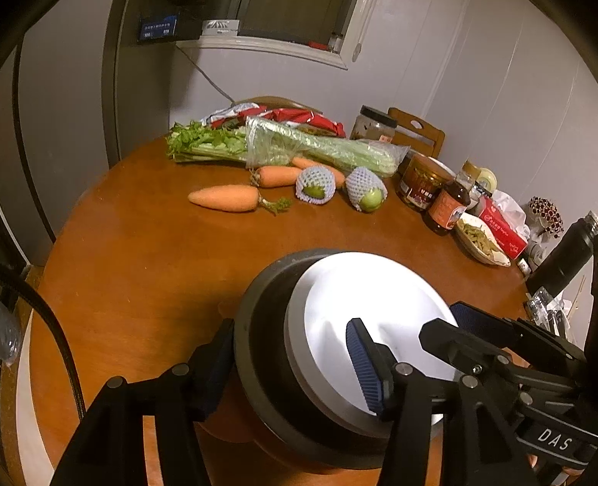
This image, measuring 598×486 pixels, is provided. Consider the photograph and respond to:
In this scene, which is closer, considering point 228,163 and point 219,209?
point 219,209

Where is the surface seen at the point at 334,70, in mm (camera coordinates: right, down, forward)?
(194, -940, 1019)

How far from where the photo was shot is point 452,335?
3.55 inches

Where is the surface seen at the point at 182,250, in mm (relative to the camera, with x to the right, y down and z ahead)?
(-119, 6, 221)

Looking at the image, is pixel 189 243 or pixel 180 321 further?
pixel 189 243

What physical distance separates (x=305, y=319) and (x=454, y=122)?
57.55 inches

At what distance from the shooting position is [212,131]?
312 mm

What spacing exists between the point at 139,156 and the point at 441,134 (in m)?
1.434

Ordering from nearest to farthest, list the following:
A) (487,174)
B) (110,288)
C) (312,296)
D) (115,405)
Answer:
(115,405) < (312,296) < (110,288) < (487,174)

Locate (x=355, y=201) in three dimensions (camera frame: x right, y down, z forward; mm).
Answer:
(85, -63, 342)

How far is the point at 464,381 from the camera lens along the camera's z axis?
0.058 metres

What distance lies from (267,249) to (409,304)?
0.161 meters

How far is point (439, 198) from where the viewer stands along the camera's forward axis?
0.364 meters

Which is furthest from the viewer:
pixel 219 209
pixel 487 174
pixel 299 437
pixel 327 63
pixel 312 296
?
pixel 327 63

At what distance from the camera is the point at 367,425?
0.062 metres

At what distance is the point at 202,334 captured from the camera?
0.166 metres

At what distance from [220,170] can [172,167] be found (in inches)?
3.25

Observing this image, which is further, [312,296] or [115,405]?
[312,296]

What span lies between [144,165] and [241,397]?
0.384 m

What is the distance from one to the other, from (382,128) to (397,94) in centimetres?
102.8

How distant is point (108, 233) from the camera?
0.207 meters

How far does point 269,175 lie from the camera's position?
0.320 m

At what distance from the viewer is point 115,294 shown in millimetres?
163
